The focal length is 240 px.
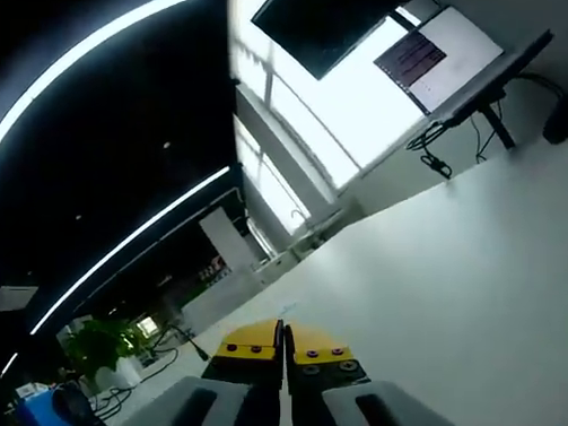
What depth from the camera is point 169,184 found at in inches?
135.14

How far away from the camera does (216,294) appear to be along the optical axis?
113.6cm

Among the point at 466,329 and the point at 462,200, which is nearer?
the point at 466,329

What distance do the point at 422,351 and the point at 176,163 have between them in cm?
353.5

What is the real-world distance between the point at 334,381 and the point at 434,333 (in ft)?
0.449

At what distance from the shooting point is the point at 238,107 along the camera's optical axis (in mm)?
2723

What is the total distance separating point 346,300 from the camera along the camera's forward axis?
0.336 m

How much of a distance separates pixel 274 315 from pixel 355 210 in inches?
61.16

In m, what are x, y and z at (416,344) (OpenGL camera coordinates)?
(0.105, -0.107, -0.151)

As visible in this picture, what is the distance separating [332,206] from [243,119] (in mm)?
1613

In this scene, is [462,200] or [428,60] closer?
[462,200]

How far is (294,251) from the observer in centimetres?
282.9

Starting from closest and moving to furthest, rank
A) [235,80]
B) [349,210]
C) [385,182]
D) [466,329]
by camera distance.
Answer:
[466,329], [385,182], [349,210], [235,80]

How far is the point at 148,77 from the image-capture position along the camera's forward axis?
1.770 m

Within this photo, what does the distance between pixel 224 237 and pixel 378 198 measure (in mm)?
4288

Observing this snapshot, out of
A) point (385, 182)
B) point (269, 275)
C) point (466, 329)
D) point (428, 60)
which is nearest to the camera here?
point (466, 329)

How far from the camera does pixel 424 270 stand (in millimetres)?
244

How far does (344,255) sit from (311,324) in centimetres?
30.3

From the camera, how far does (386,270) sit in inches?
12.90

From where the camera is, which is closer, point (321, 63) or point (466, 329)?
point (466, 329)

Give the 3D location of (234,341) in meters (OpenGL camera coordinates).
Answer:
(-0.021, -0.053, -0.087)

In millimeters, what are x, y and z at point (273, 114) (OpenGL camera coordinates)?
(-110, 998, -2298)

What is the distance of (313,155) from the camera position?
2145mm
